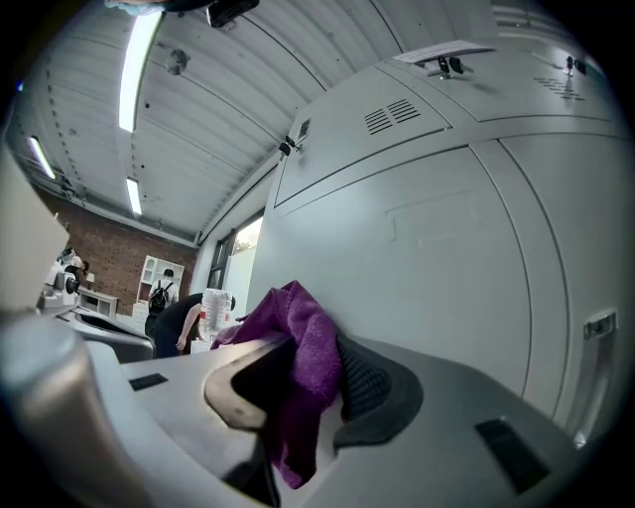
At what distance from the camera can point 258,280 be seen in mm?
203

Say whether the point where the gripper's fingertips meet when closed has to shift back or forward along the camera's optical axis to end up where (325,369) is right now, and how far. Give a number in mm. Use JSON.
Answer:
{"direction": "back", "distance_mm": 31}

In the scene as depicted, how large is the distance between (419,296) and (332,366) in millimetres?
68

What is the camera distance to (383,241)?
106 mm

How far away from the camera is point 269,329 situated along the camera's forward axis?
11.0 cm

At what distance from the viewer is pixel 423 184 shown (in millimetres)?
96

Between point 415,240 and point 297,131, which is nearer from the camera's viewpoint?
point 415,240

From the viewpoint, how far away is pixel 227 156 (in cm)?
149.1

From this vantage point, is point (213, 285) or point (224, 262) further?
point (213, 285)

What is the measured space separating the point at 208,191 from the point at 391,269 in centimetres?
290.6

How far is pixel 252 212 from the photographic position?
7.223 ft

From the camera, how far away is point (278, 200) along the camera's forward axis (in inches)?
9.34

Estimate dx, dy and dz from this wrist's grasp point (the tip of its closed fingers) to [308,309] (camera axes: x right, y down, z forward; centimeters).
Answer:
(0.1, -1.6, -0.1)

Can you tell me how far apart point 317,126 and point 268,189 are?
1.71 metres

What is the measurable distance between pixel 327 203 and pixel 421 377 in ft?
0.55

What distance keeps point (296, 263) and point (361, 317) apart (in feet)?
0.29

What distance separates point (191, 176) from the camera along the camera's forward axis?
1.68 metres

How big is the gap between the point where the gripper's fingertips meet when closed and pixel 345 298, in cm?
3.7

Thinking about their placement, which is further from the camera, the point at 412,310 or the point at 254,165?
the point at 254,165

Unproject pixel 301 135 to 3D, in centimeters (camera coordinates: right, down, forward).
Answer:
(-3.5, -27.6, 28.1)

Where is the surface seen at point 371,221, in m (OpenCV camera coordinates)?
(0.045, -0.030, 0.117)

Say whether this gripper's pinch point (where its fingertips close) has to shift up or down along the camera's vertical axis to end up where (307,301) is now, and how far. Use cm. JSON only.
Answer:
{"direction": "up", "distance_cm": 2.0}

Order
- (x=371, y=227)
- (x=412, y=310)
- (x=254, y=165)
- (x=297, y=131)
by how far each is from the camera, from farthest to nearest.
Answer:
1. (x=254, y=165)
2. (x=297, y=131)
3. (x=371, y=227)
4. (x=412, y=310)

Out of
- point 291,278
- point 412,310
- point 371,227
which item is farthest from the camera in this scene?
point 291,278

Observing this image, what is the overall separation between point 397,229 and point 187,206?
11.710ft

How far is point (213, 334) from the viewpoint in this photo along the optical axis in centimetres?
100.1

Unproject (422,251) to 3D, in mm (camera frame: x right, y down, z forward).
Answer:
(69, -4, 86)
